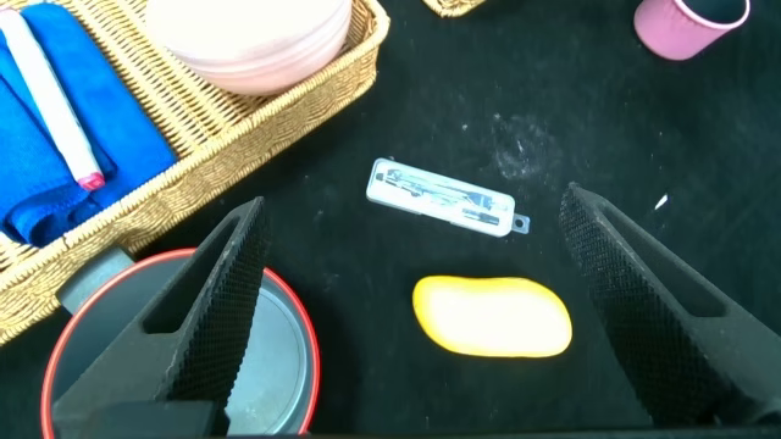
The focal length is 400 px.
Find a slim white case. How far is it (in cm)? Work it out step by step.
Position in the image: (442, 198)
Edges: (370, 177), (528, 223)
Size in pixels = √((528 - 370)² + (223 - 177)²) = 165 px
Actual size ≈ 14.5 cm
Distance = focal length · actual size / size in pixels = 400 · 14.5 / 165 = 35.2 cm
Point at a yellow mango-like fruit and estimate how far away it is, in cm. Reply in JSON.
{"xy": [493, 315], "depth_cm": 27.7}
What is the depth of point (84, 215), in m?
0.266
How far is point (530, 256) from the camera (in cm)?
34.0
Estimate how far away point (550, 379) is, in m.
0.312
